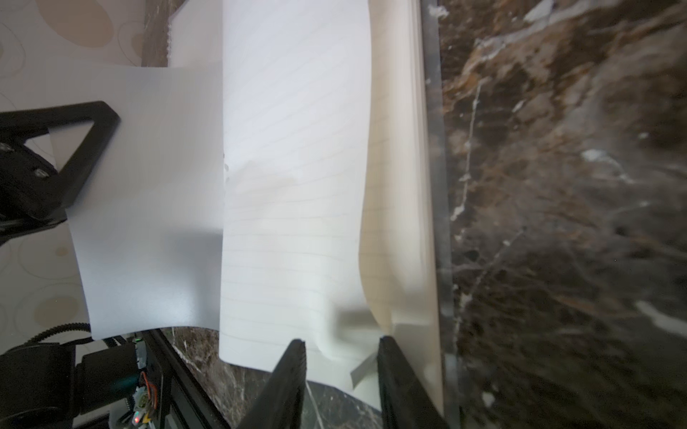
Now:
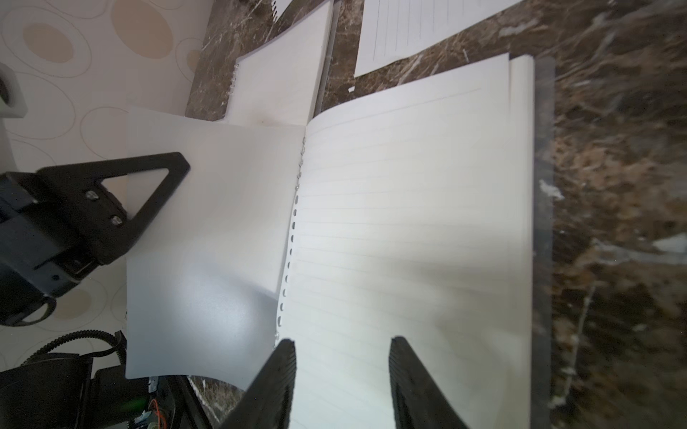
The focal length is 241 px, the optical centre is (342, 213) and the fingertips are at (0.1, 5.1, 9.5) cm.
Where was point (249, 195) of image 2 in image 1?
[184, 142]
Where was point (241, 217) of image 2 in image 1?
[178, 165]
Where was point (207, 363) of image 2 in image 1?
[170, 315]
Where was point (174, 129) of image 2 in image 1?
[99, 77]
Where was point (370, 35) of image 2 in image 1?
out of view
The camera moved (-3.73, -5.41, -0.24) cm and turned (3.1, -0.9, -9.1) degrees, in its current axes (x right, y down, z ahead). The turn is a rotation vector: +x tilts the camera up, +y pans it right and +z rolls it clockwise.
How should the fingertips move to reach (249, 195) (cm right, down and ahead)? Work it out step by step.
Match in image 1: (184, 142)
Lens distortion: small
Corrected for the turn = (184, 142) rotated by (-3.1, 0.9, 9.1) degrees = (204, 134)
Disparity in y = 134 - 195 = -61 px
Pixels from centre = 134 - 213 = -79 px
Depth = (focal length * move down - pixels from centre * move ahead) / disparity = (241 * (-5.41) - (-79) * (-0.24)) / (-61) = (-1303.81 - 18.96) / (-61) = -1322.77 / (-61) = 21.7 cm
Right of the camera = (x - centre x) * depth / focal length = (249 - 342) * 21.7 / 241 = -8.4 cm
Down from the camera = (y - centre y) * depth / focal length = (195 - 213) * 21.7 / 241 = -1.6 cm
From the fingertips = (right, down, depth) - fingertips = (-8.4, -1.6, 21.7) - (0.1, 5.1, 9.5) = (-8.5, -6.7, 12.2) cm
Between the fingers? no
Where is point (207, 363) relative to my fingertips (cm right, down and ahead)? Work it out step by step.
Match in image 1: (170, 315)
Lens distortion: small
Corrected for the turn = (170, 315) rotated by (-3.1, 0.9, 9.1) degrees = (157, 301)
Disparity in y = 301 - 363 = -62 px
Pixels from centre = 301 - 213 = 88 px
Depth = (focal length * move down - pixels from centre * move ahead) / disparity = (241 * (-5.41) - 88 * (-0.24)) / (-62) = (-1303.81 - (-21.12)) / (-62) = -1282.69 / (-62) = 20.7 cm
Right of the camera ≈ -11.7 cm
Down from the camera ≈ 12.1 cm
From the fingertips = (right, down, depth) - fingertips = (-11.7, 12.1, 20.7) - (0.1, 5.1, 9.5) = (-11.8, 7.0, 11.2) cm
Between the fingers? no
